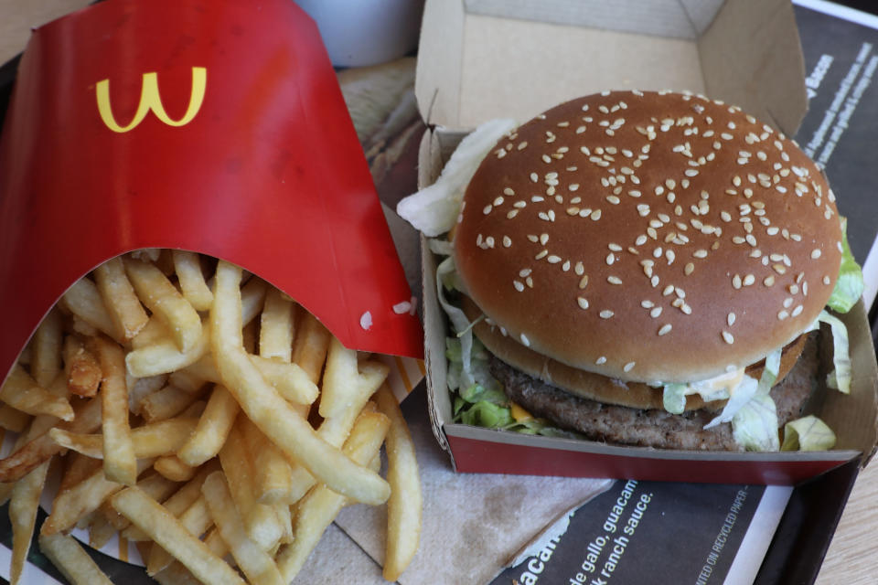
Query: Ignore everything else; how wide is the french fry at (276, 405)? (in metres) Digits only.
Result: 0.008
Query: Find the true width of the hamburger. (in metres) Digits only.
Result: 0.112
Query: Guess how far the shredded lettuce at (452, 181) is from the lens. (in metres) Digits only.
Result: 0.274
